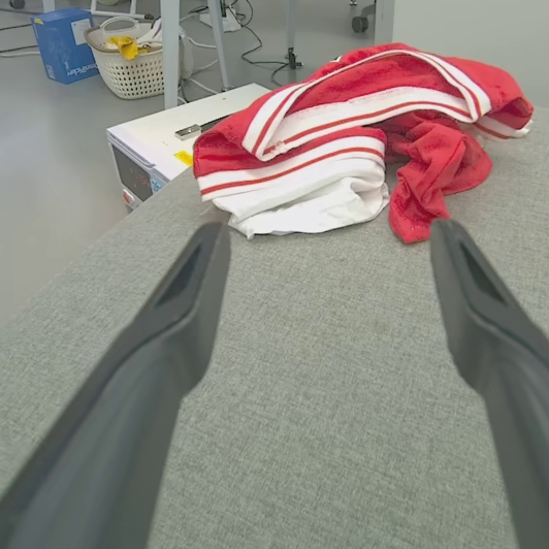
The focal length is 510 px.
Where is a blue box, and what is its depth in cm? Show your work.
Pixel: (60, 27)
Endpoints: (58, 9), (77, 79)
Size in pixels = √((77 − 58)² + (79 − 9)²) = 73 px
Actual size ≈ 19.1 cm
Distance from the camera = focal length × actual size ÷ size in pixels = 510 × 19.1 ÷ 73 = 133.4 cm
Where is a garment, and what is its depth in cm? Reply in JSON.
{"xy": [399, 102], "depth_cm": 32.4}
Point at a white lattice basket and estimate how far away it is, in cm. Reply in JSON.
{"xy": [133, 76], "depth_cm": 129.4}
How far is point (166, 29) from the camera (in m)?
1.05
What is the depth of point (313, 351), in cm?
23.8
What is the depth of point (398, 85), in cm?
33.2
